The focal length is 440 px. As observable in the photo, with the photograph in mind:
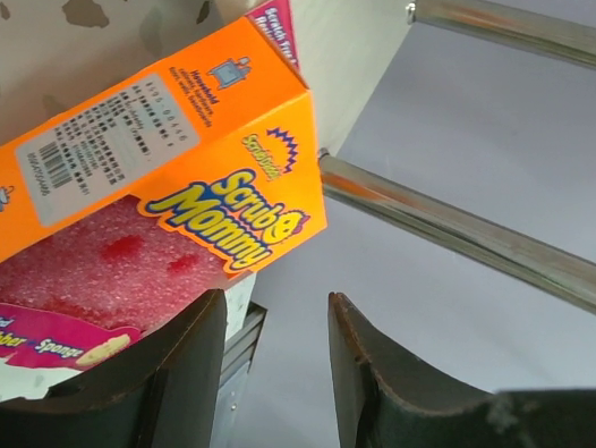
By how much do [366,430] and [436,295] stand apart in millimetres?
383

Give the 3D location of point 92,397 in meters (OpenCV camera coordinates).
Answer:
(-0.030, 0.025, 0.064)

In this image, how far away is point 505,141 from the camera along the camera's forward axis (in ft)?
1.203

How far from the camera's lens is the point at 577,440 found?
3.1cm

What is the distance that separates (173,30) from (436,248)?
30.4 centimetres

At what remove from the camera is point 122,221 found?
0.137 m

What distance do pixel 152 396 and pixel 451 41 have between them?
374mm

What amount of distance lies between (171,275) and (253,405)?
457mm

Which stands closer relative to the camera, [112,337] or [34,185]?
[34,185]

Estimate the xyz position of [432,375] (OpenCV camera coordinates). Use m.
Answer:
(0.024, 0.027, 0.078)

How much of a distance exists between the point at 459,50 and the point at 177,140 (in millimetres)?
309

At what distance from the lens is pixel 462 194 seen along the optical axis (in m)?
0.394

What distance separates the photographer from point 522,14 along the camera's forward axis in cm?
30.1

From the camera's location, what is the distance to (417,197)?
10.23 inches

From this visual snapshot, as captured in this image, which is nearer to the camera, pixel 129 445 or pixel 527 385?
pixel 129 445

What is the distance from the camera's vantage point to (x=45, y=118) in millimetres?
173

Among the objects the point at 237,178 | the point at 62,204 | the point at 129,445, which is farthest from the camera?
the point at 237,178

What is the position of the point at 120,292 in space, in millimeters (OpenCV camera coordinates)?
(-66, 25, 163)

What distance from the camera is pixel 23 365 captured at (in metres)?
0.158

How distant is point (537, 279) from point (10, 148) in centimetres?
24.6

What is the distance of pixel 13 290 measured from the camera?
0.429 feet

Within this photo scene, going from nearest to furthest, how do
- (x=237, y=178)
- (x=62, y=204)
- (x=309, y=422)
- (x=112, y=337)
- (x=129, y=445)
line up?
(x=129, y=445)
(x=62, y=204)
(x=237, y=178)
(x=112, y=337)
(x=309, y=422)
